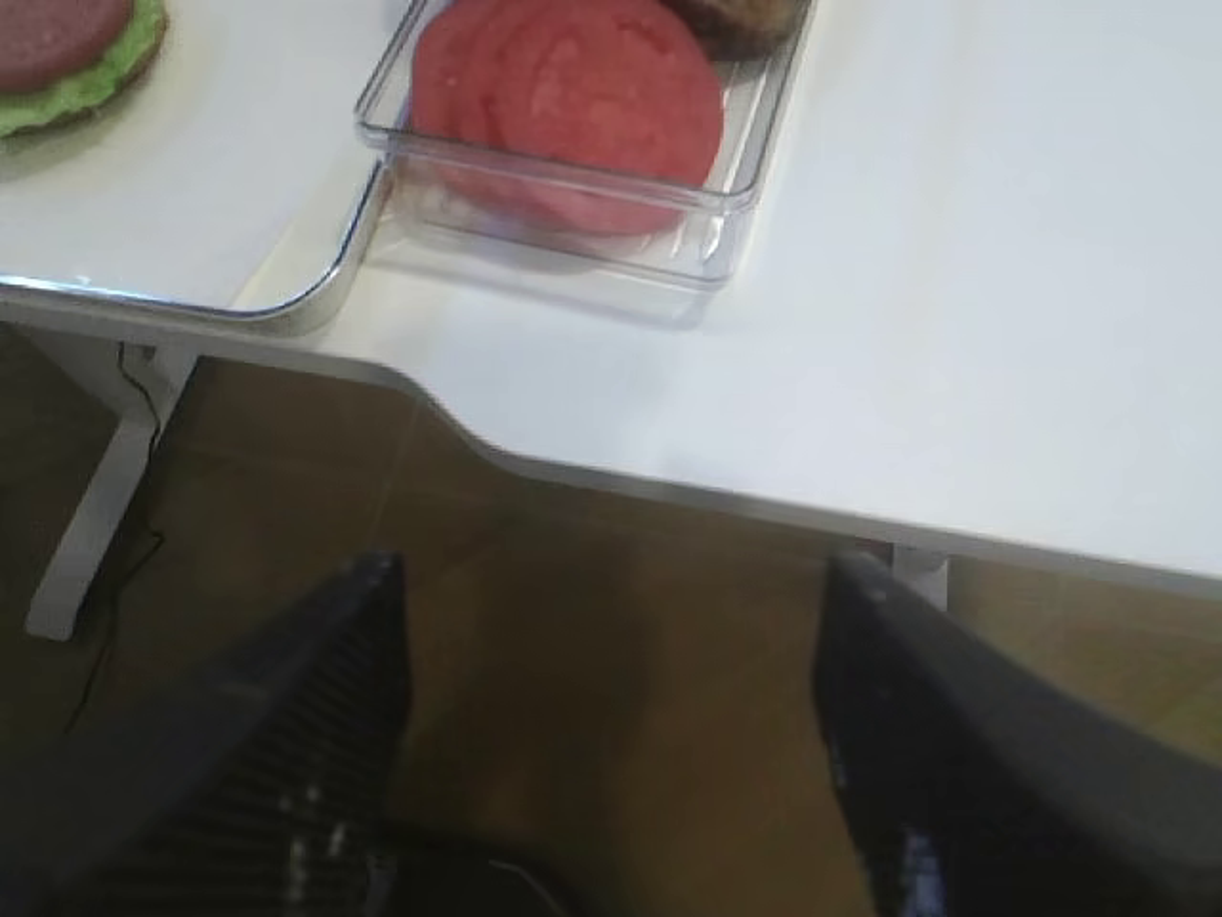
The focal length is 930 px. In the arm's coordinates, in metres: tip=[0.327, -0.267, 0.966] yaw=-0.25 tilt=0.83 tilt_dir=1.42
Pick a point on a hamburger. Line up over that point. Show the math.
Hamburger: pixel (69, 52)
Going straight down, the gripper lands at: (708, 852)
Offset right in the picture ≈ -0.212 m
Offset up in the picture ≈ 0.246 m
Picture right, in the arm's axes = (cos(yaw), sin(yaw)) = (cos(-0.25), sin(-0.25)) = (0.969, -0.247)
Picture up, in the arm's axes = (-sin(yaw), cos(yaw)) = (0.247, 0.969)
Move = offset right * picture right + offset up * picture up = -0.212 * (0.969, -0.247) + 0.246 * (0.247, 0.969) = (-0.145, 0.291) m
Target = tip + move = (0.327, -0.267) + (-0.145, 0.291) = (0.182, 0.024) m
Length of the move = sqrt((-0.145)^2 + 0.291^2) = 0.325 m
Already lined up (within 0.02 m)? 0.325 >= 0.02, so no
